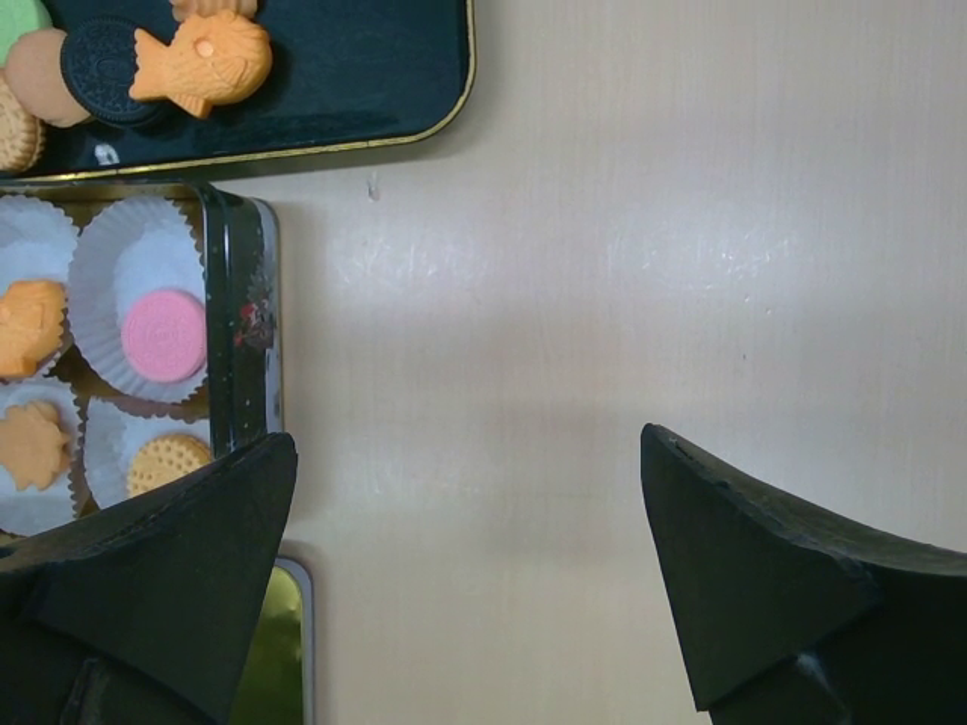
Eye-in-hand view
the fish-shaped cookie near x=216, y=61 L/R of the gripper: left
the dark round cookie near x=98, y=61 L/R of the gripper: left
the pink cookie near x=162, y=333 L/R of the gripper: left
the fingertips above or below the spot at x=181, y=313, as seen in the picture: below
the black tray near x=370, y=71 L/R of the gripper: left
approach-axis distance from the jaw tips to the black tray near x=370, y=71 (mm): 193
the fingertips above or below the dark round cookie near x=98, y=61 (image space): below
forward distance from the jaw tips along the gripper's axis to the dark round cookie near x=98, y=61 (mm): 191
